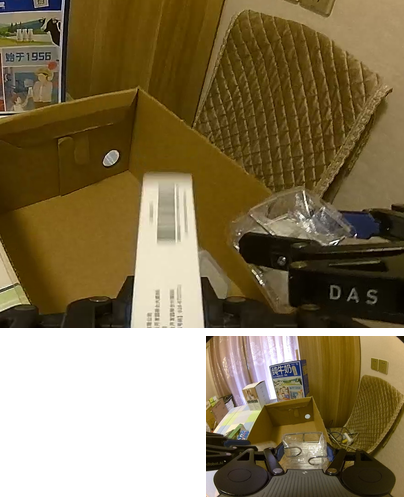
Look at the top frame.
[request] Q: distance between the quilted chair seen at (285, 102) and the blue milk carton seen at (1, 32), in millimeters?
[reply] about 584 millimeters
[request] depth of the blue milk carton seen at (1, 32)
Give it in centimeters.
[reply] about 43.7 centimeters
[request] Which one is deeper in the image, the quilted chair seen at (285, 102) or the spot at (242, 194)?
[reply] the quilted chair seen at (285, 102)
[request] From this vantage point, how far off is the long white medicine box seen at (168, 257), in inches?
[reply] about 4.5 inches
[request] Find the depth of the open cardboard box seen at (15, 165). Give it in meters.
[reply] about 0.338 meters
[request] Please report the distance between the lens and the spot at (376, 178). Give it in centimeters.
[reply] about 69.4 centimeters
